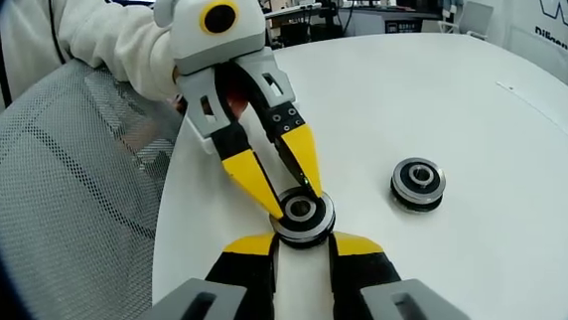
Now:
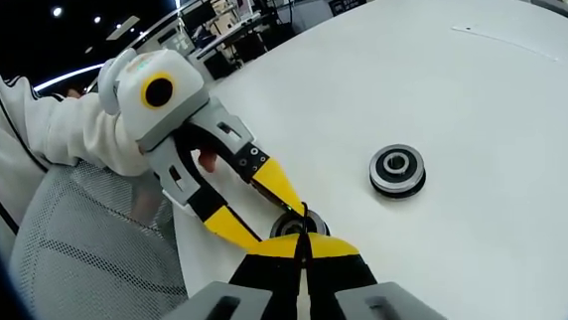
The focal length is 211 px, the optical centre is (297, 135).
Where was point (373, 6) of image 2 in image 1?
[429, 37]
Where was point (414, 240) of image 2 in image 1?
[415, 255]
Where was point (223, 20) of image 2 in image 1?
[280, 1]
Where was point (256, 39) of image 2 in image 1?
[305, 30]
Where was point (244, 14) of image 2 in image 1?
[305, 0]
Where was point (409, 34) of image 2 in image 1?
[456, 73]
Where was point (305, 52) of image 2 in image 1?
[353, 53]
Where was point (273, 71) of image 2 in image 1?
[318, 59]
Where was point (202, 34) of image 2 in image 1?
hidden
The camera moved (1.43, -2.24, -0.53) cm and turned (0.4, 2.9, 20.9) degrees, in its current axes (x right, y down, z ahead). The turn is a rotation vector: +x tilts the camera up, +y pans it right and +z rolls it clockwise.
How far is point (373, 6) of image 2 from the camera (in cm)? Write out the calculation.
In image 1: (429, 37)
Lens distortion: too large to triangulate
Estimated depth ≈ 61.7 cm
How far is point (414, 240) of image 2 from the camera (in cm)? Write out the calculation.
In image 1: (415, 255)
Lens distortion: too large to triangulate
Estimated depth ≈ 11.0 cm
